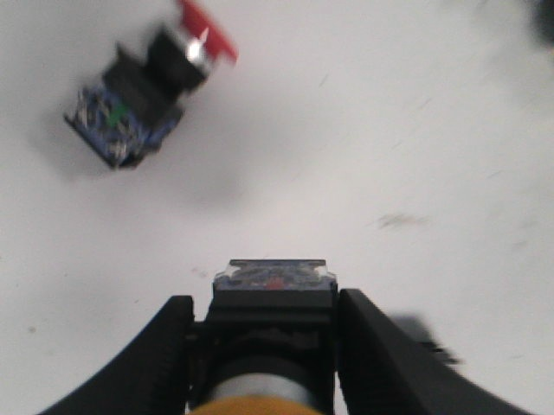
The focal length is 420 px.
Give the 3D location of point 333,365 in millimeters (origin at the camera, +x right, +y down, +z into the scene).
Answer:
(12, 38, 91)

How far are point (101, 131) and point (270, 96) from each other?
8.2 centimetres

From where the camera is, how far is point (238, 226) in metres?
0.219

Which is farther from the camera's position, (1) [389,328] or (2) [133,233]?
(2) [133,233]

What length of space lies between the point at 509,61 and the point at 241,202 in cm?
15.3

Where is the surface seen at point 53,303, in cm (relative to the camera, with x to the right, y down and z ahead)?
(-11.4, 5.8, 21.8)

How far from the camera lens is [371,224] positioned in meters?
0.220

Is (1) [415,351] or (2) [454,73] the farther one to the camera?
(2) [454,73]

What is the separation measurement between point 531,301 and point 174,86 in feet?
0.688

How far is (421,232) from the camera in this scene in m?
0.221

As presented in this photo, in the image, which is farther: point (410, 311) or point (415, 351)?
point (410, 311)

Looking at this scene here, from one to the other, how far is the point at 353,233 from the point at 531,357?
0.115m

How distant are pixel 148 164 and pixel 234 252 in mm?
63

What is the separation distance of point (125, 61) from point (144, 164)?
0.053m

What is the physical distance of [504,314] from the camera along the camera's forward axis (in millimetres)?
224

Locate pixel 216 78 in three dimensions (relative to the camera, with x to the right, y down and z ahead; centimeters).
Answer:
(-3.1, -5.5, 21.4)

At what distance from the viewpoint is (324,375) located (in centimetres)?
8.7

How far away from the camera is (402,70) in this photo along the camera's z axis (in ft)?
0.709

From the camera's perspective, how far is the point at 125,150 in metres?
0.190

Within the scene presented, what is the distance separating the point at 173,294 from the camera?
22.0 centimetres

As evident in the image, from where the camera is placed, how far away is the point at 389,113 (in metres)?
0.217
